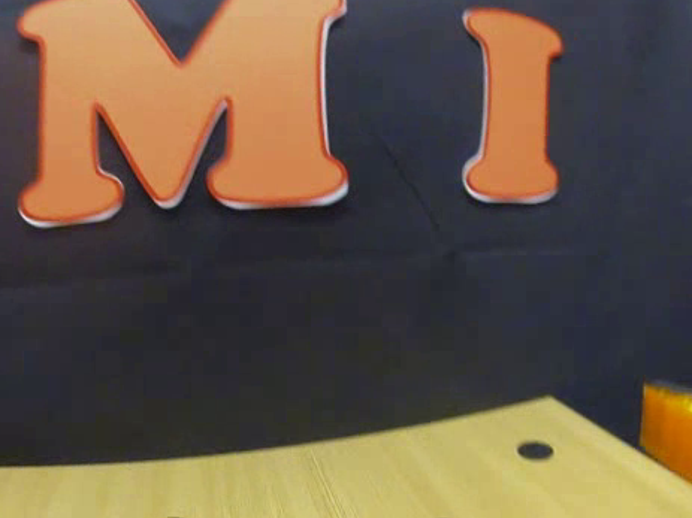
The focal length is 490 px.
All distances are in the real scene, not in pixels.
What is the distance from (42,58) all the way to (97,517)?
2.307 ft

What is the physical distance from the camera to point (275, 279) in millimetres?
608

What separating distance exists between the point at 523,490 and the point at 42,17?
953 millimetres

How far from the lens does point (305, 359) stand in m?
0.65

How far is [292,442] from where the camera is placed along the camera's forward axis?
27.13 inches

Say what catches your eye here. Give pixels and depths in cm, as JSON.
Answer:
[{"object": "wooden table", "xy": [326, 493], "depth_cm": 58.7}]

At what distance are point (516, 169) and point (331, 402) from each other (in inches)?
18.60

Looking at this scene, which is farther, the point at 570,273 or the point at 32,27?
the point at 570,273

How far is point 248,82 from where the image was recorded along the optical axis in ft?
1.73

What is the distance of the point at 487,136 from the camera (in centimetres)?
61.7

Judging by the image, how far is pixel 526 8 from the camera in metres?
0.59

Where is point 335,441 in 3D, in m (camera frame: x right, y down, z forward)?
(-0.013, 0.331, 0.716)

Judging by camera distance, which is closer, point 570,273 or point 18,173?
point 18,173

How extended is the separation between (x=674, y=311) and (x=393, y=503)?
71.6 centimetres

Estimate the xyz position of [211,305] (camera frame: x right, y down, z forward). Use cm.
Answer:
(-17.3, 6.5, 59.4)

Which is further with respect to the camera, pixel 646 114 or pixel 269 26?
pixel 646 114

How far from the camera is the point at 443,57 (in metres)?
0.58

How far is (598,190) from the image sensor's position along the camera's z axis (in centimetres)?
69.9
